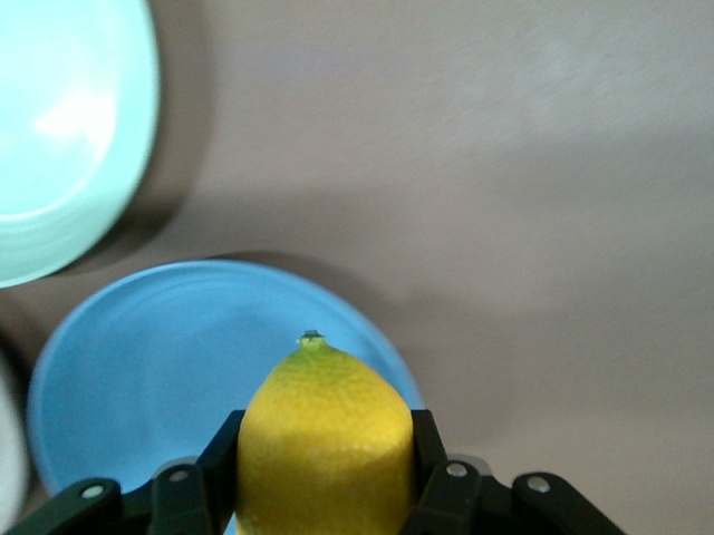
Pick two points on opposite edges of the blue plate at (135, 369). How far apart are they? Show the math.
Real size ≈ 18.5 cm
Opposite edges: (28, 411), (363, 316)
Apparent size = √((363 − 28)² + (411 − 316)²) = 348 px
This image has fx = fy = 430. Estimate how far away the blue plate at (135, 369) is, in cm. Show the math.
Depth = focal length × real size ÷ apparent size = 430 × 18.5 ÷ 348 = 22.9 cm
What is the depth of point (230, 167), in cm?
21.1
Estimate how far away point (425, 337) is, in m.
0.229
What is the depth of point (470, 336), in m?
0.228
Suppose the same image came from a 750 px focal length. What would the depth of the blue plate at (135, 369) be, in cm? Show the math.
Depth = focal length × real size ÷ apparent size = 750 × 18.5 ÷ 348 = 39.9 cm
